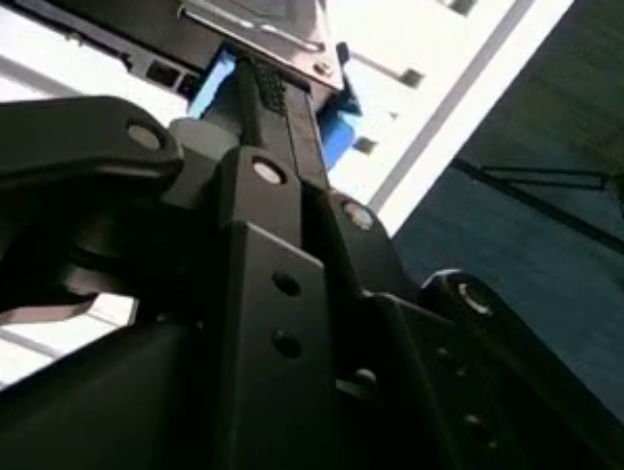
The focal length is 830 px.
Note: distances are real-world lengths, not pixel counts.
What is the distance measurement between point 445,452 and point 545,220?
4.664 feet

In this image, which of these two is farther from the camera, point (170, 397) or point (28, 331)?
point (28, 331)

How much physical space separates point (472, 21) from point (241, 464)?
328mm

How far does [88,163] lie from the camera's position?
0.339 ft

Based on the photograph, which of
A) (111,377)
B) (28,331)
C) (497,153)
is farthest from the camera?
(497,153)

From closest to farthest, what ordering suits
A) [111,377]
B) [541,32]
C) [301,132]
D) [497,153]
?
1. [111,377]
2. [301,132]
3. [541,32]
4. [497,153]

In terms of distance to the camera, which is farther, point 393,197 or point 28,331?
point 28,331

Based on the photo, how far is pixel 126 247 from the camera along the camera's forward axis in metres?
0.112

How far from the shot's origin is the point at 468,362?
0.101 metres

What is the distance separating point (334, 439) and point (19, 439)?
29 mm

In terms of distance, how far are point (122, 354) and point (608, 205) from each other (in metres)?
1.400

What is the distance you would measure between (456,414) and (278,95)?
0.087 meters

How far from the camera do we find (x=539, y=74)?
50.80 inches

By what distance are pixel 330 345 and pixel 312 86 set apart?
125 mm

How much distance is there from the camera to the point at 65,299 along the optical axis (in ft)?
0.361

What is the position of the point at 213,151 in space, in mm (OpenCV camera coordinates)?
(-16, -14, 135)

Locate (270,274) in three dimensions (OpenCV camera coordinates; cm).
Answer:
(-0.5, 0.5, 9.8)

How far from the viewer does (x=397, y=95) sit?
389 mm

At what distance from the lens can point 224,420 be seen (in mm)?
75

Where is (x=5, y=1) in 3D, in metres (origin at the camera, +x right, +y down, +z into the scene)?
(-0.074, -0.057, 0.190)

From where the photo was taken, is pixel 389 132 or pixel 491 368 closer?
pixel 491 368

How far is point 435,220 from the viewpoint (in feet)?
4.719

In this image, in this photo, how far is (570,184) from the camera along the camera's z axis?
4.410 feet
